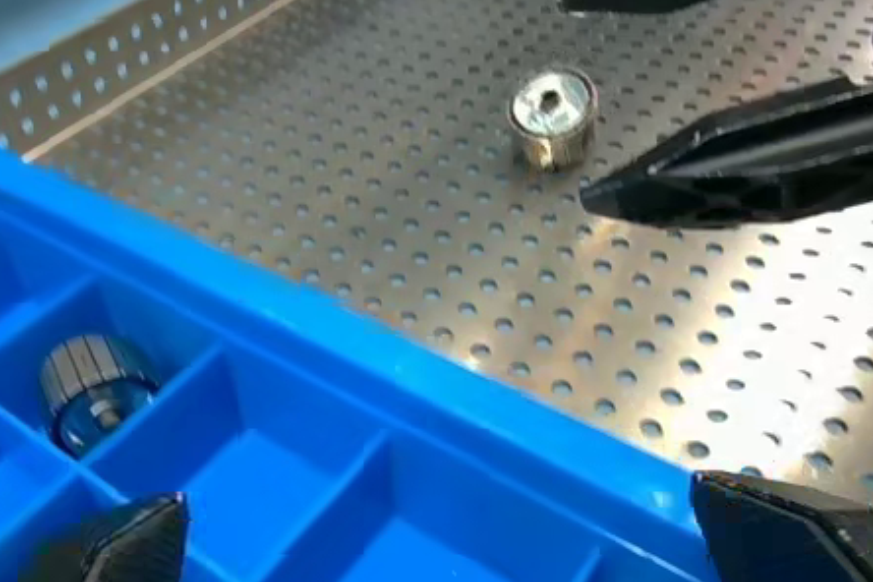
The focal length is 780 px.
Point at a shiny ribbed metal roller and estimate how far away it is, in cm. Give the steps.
Position in the image: (95, 378)
Edge pixels: (49, 418), (134, 348)
Span in pixels = sqrt((134 - 49)^2 + (418 - 348)^2) = 110 px
True span: about 3.0 cm
Depth = focal length * true span / span in pixels = 780 * 3.0 / 110 = 21.3 cm
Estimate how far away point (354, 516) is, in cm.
19.1
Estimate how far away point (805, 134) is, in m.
0.15
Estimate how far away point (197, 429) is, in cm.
21.7
